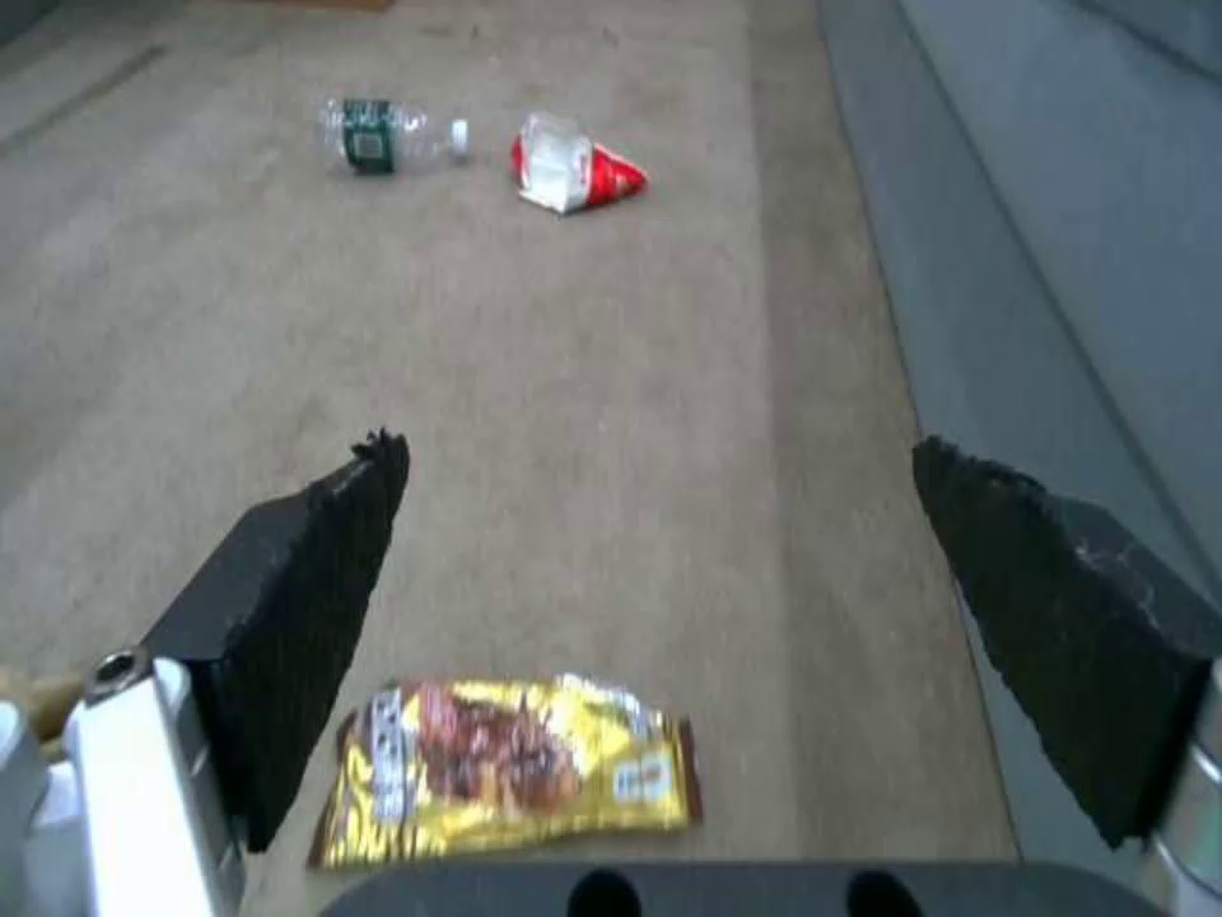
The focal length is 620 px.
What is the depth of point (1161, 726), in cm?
7.3
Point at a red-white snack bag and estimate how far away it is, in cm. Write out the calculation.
Pixel: (567, 173)
Endpoints: (516, 137), (608, 201)
Apparent span = √((608 - 516)² + (201 - 137)²) = 112 px
True span ≈ 12.5 cm
Depth = focal length × true span / apparent span = 620 × 12.5 / 112 = 69.2 cm
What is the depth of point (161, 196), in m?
0.727
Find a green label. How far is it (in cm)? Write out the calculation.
Pixel: (367, 116)
Endpoints: (344, 136), (392, 136)
Apparent span = 392 - 344 = 48 px
True span ≈ 5.5 cm
Depth = focal length × true span / apparent span = 620 × 5.5 / 48 = 71.0 cm
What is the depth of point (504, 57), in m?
0.998
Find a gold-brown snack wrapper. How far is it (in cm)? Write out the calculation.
Pixel: (452, 766)
Endpoints: (337, 780), (690, 737)
Apparent span = √((690 - 337)² + (780 - 737)²) = 356 px
True span ≈ 19.4 cm
Depth = focal length × true span / apparent span = 620 × 19.4 / 356 = 33.8 cm
